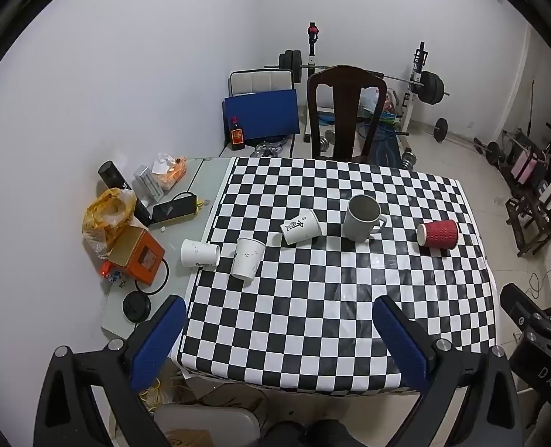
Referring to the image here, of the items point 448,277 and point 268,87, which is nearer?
point 448,277

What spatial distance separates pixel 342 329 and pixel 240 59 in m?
1.697

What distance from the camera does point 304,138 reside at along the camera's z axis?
6.585 feet

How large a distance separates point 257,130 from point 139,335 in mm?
1374

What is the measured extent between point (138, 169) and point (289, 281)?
58.6 centimetres

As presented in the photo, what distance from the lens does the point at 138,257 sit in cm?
48.4

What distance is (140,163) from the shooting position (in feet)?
2.130

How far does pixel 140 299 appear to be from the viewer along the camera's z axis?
0.494 metres

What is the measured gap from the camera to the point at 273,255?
0.566 metres

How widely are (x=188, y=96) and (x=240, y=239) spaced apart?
75.3 centimetres

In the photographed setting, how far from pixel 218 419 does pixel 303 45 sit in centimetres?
261.8

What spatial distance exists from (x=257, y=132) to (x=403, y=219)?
1022 millimetres

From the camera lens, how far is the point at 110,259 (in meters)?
0.455

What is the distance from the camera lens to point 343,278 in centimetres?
51.4

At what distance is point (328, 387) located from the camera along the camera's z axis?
1.223 feet

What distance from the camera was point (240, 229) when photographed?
2.029ft

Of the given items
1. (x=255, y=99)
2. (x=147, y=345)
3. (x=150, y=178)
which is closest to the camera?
(x=147, y=345)

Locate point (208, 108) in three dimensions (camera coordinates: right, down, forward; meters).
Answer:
(-0.354, -0.614, 1.059)

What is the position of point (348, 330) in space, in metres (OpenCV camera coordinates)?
(0.159, 0.235, 0.441)

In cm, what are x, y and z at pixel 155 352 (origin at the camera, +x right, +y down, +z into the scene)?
(-5.1, 5.4, 7.4)

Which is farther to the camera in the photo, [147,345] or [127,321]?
[127,321]

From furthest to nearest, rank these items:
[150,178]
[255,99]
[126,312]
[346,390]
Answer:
[255,99] → [150,178] → [126,312] → [346,390]
